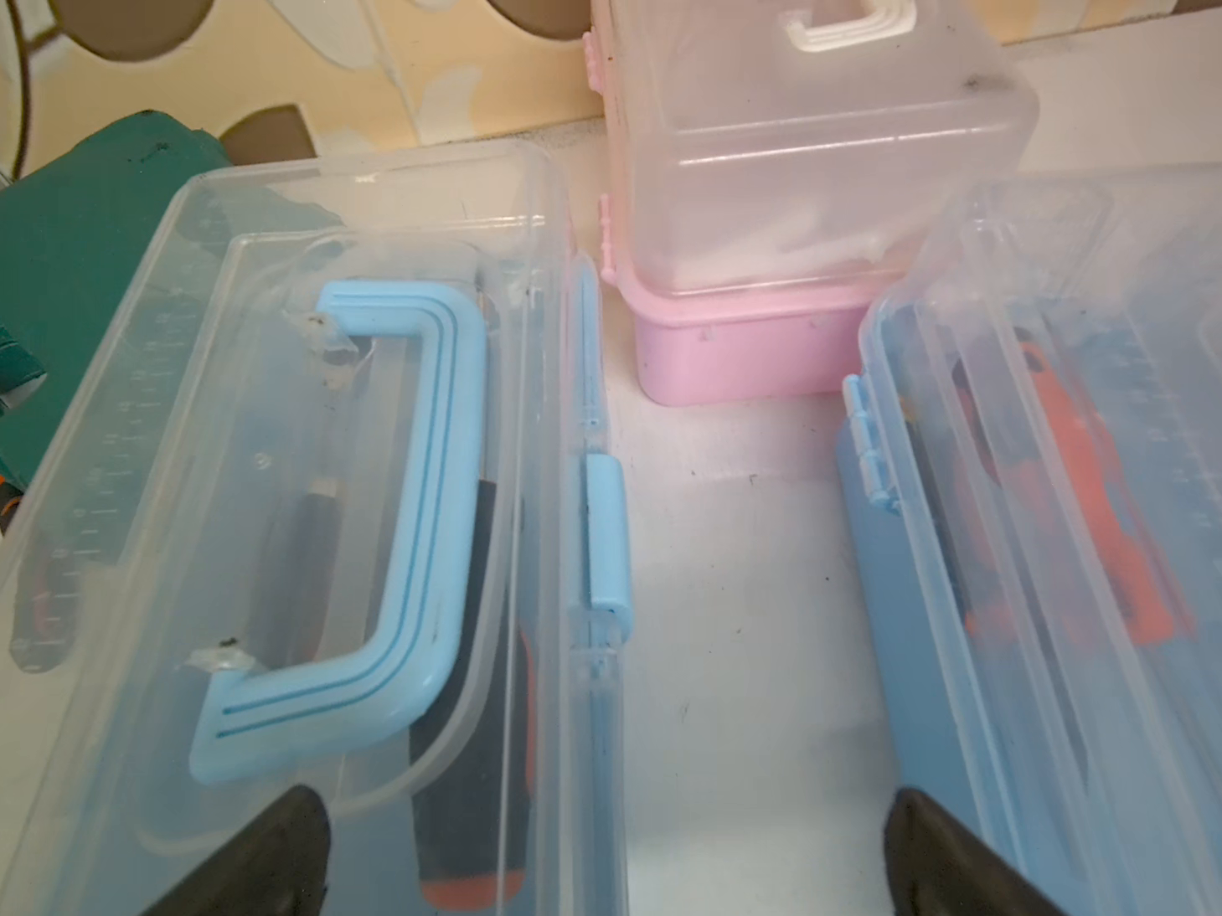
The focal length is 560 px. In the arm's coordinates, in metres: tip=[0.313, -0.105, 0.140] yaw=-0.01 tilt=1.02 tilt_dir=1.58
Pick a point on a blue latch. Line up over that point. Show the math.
Blue latch: pixel (607, 529)
Going straight down, the gripper lands at: (620, 843)
Offset right in the picture ~ -0.002 m
Offset up in the picture ~ 0.075 m
Picture right, in the arm's axes = (cos(yaw), sin(yaw)) = (cos(-0.01), sin(-0.01)) = (1.000, -0.010)
Picture up, in the arm's axes = (-sin(yaw), cos(yaw)) = (0.010, 1.000)
Move = offset right * picture right + offset up * picture up = -0.002 * (1.000, -0.010) + 0.075 * (0.010, 1.000) = (-0.001, 0.075) m
Goal = tip + move = (0.313, -0.105) + (-0.001, 0.075) = (0.312, -0.030) m
Length of the move = sqrt((-0.001)**2 + 0.075**2) = 0.075 m
Lined up before moving (within 0.02 m)? 0.075 >= 0.02, so no
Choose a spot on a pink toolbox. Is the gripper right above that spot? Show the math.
Pink toolbox: pixel (807, 175)
Going straight down, the gripper lands at: (620, 843)
Offset right in the picture ~ 0.068 m
Offset up in the picture ~ 0.184 m
Picture right, in the arm's axes = (cos(yaw), sin(yaw)) = (cos(-0.01), sin(-0.01)) = (1.000, -0.010)
Picture up, in the arm's axes = (-sin(yaw), cos(yaw)) = (0.010, 1.000)
Move = offset right * picture right + offset up * picture up = 0.068 * (1.000, -0.010) + 0.184 * (0.010, 1.000) = (0.070, 0.183) m
Goal = tip + move = (0.313, -0.105) + (0.070, 0.183) = (0.383, 0.078) m
Length of the move = sqrt(0.070**2 + 0.183**2) = 0.196 m
Lined up (within 0.02 m)? 0.196 >= 0.02, so no
